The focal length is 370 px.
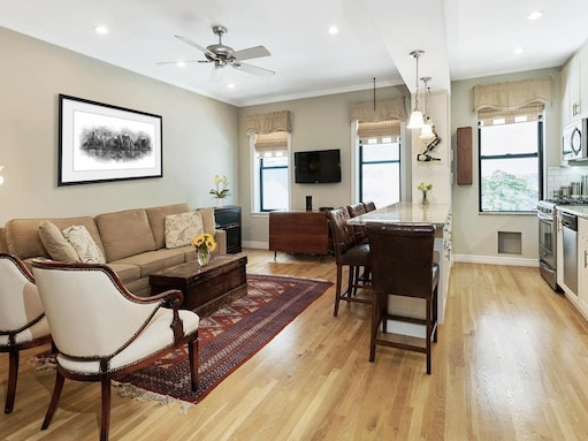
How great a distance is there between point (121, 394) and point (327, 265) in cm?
392

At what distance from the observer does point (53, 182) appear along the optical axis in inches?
154

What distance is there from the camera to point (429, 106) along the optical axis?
526 centimetres

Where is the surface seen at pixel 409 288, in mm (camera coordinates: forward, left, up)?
(2603, -803, -474)

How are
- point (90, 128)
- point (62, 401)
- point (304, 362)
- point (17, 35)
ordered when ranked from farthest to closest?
point (90, 128) → point (17, 35) → point (304, 362) → point (62, 401)

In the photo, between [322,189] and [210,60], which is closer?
[210,60]

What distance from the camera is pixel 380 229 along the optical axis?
8.38 feet

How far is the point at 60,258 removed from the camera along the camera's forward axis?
3.29 meters

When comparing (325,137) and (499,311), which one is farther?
(325,137)

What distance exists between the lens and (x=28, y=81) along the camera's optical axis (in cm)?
362

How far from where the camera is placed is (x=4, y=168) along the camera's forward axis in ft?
11.3

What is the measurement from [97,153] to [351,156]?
398cm

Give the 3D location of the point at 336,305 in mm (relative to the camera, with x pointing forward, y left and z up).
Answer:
(3626, -414, -833)

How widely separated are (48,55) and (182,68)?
5.36 feet

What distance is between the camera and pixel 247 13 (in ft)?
11.2

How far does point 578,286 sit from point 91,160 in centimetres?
535

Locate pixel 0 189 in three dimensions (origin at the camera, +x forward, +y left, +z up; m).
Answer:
(3.43, 2.84, 0.30)

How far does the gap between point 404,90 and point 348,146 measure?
1.27 metres

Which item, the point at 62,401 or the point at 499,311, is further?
the point at 499,311

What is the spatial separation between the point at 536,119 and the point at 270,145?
169 inches

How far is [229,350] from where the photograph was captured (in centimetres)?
287

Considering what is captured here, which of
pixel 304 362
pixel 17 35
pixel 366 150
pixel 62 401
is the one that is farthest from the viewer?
pixel 366 150

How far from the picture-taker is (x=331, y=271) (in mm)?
5435
